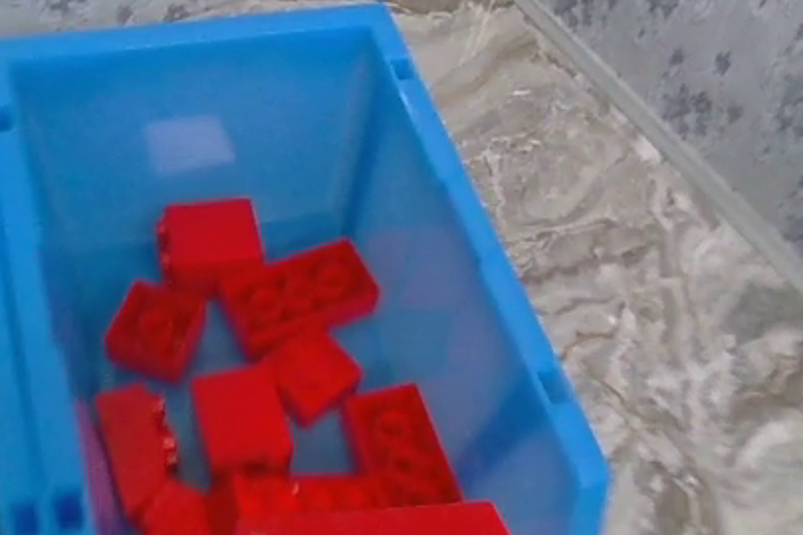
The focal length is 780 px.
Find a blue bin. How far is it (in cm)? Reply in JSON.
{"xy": [302, 111], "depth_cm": 32.3}
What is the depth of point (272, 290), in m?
0.338
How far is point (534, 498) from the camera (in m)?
0.251
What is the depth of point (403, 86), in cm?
28.6
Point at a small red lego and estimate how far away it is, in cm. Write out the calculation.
Position in the image: (157, 325)
Edges: (115, 318), (197, 343)
Span in pixels = sqrt((197 - 115)^2 + (343 - 318)^2) = 86 px
True span: about 3.5 cm
Depth = focal length * true span / span in pixels = 780 * 3.5 / 86 = 31.7 cm
